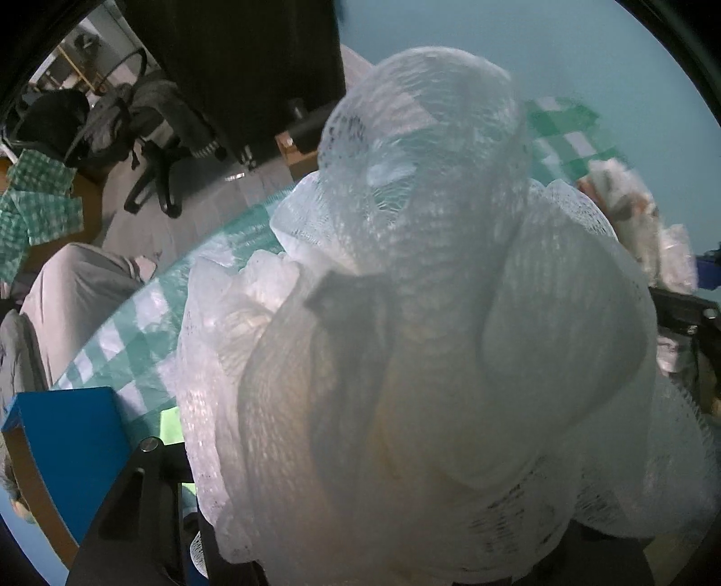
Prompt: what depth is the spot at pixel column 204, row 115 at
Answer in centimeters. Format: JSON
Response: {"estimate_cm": 60.3}

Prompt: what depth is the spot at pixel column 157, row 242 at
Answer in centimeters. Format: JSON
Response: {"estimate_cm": 91.8}

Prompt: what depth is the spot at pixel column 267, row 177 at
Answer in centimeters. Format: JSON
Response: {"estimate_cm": 91.5}

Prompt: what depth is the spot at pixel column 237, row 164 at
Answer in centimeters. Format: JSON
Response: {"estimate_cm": 93.4}

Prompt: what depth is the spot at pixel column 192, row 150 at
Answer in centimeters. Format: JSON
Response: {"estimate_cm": 78.8}

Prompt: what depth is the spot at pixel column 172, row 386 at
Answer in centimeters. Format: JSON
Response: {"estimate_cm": 17.8}

